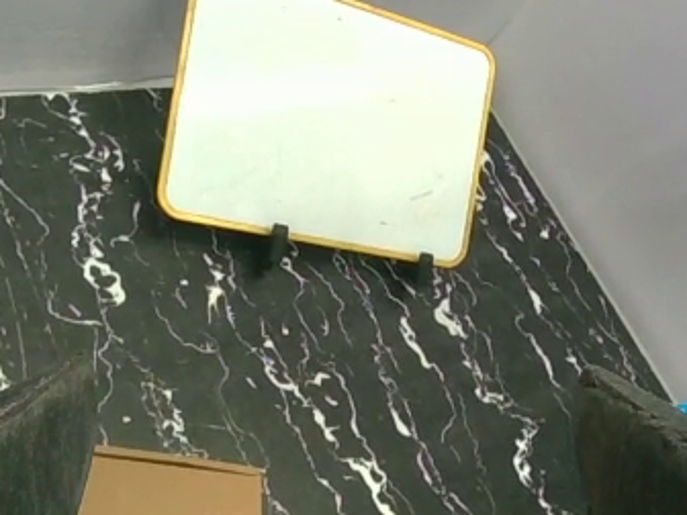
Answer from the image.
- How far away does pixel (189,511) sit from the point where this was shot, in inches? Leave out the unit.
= 19.9
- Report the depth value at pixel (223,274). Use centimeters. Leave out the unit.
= 65.6
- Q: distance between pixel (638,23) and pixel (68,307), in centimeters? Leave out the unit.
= 66.5
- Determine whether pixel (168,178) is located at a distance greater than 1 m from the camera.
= No.
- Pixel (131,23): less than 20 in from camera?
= No.
